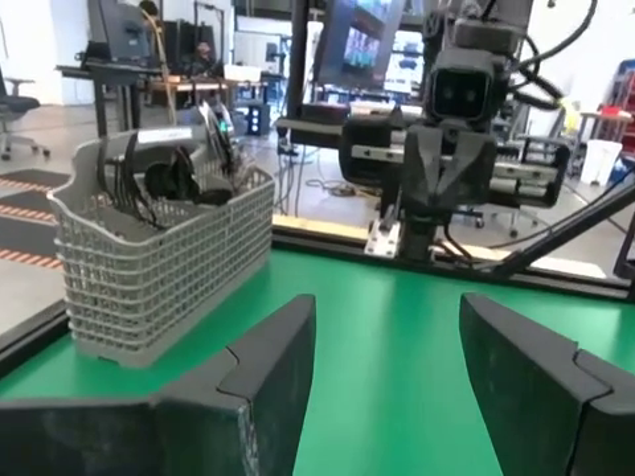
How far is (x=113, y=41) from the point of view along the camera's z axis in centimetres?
356.1

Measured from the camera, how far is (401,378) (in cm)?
44.1

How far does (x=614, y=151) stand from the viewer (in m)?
4.152

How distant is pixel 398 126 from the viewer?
1.246ft

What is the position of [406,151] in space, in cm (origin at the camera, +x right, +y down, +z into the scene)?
(7.4, -7.2, 35.1)

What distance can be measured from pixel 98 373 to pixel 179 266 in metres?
0.124

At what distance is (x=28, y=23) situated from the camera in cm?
472.6

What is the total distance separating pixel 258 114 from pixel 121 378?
4.777 m

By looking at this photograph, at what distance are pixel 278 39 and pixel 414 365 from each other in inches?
201.17

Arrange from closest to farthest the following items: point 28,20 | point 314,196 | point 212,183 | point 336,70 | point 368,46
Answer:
point 212,183
point 336,70
point 368,46
point 314,196
point 28,20

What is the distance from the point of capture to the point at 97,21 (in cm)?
353.0

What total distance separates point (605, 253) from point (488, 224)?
0.895 metres

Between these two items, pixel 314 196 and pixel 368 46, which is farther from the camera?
pixel 314 196

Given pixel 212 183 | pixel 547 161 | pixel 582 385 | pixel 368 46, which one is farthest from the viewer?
pixel 368 46

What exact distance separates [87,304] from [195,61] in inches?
187.39

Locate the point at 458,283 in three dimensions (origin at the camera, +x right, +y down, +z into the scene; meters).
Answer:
(0.223, 0.072, 0.661)

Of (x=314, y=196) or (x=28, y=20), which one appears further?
(x=28, y=20)

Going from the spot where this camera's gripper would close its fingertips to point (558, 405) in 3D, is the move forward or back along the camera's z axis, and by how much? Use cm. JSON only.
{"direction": "back", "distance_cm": 4.6}

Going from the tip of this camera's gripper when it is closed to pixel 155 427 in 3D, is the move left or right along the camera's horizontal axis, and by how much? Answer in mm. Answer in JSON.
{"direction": "left", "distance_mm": 33}

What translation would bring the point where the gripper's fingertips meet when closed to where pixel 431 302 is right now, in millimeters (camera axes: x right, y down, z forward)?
(144, 71, 491)

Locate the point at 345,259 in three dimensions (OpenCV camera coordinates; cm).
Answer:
(4.8, 3.6, 71.0)

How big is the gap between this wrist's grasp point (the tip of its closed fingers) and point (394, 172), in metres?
0.298

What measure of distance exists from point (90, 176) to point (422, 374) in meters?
0.390

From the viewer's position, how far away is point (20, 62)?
15.838 ft

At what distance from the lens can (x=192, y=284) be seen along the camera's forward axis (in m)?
0.477

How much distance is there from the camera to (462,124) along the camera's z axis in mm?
355

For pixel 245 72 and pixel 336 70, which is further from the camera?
pixel 245 72
